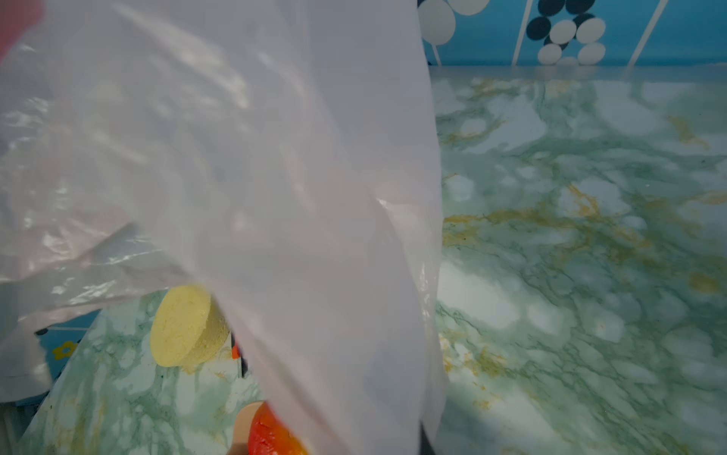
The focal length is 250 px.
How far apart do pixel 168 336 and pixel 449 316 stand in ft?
1.085

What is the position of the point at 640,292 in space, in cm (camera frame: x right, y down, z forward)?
(19.6, 5.1, 19.3)

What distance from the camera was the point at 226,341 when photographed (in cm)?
31.5

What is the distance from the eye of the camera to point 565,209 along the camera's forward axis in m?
0.232

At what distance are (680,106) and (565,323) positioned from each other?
0.215 m

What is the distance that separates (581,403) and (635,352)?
52mm

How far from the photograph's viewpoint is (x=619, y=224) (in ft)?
0.698

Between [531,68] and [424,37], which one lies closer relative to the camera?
[531,68]

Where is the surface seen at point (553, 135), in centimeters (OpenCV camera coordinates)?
(17.4, -8.2, 26.0)

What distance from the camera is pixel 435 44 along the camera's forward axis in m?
0.361

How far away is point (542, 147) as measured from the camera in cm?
26.0

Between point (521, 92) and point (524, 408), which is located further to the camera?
point (521, 92)

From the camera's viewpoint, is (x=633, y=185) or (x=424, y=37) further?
(x=424, y=37)

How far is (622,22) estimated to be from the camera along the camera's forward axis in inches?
9.93

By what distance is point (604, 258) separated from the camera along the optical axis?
0.209 m

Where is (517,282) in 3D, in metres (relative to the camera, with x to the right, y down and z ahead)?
(0.119, 0.051, 0.225)

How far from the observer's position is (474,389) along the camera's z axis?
0.684 feet

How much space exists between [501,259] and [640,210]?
0.379 ft

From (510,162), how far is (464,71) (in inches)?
6.06

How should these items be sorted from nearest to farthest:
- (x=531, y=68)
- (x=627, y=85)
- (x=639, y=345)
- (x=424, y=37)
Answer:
(x=639, y=345) → (x=627, y=85) → (x=531, y=68) → (x=424, y=37)

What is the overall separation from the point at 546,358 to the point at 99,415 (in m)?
0.556

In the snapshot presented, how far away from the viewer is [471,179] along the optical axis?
275mm

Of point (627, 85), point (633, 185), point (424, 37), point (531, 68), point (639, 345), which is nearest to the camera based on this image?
point (639, 345)
